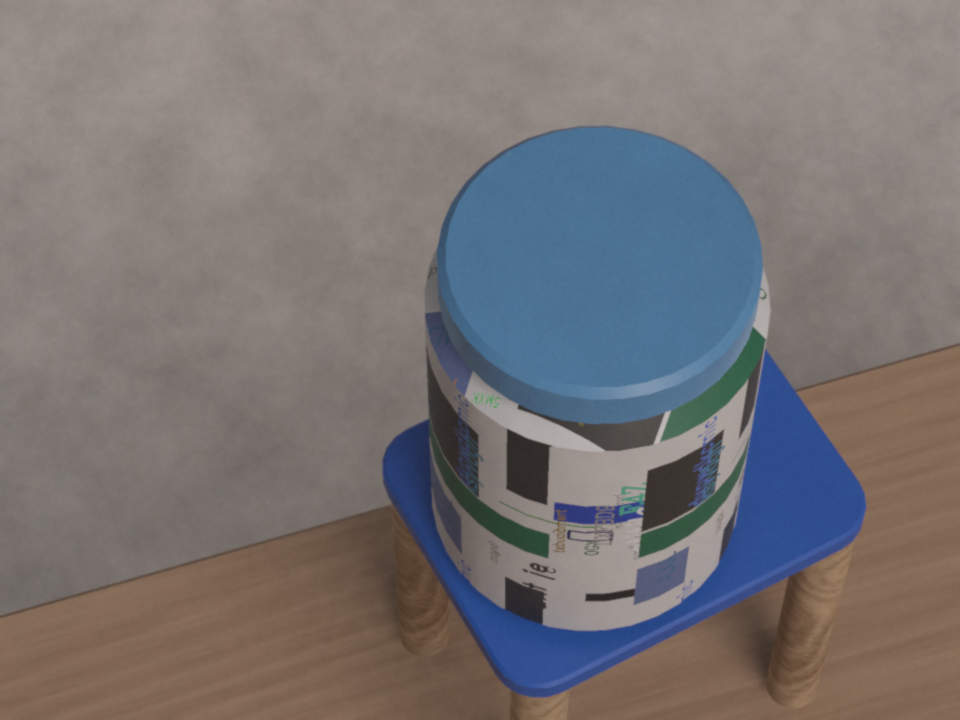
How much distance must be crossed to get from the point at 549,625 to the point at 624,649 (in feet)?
0.069

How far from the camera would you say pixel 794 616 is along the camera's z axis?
0.765m

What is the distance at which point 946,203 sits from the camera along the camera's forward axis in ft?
5.387

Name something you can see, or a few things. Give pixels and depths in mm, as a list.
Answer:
- jar (592, 374): 602 mm

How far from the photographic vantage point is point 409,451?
2.398 ft

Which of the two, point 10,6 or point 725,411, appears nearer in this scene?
point 725,411

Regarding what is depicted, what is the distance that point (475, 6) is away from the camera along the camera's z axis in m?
1.720

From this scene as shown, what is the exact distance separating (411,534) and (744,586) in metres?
0.090

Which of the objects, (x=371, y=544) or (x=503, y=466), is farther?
(x=371, y=544)

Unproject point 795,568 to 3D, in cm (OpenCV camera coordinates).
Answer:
(8.3, 5.5, 71.7)

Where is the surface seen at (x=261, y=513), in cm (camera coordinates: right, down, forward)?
(-12.4, 8.7, 153.5)

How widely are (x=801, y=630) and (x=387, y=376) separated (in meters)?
0.827

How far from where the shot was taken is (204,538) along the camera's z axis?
1.527m

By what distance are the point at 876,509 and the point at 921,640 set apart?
0.152 feet

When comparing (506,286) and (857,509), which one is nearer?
(506,286)

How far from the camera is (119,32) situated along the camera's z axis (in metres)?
1.710

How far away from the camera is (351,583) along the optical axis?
83.7cm

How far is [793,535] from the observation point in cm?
71.7
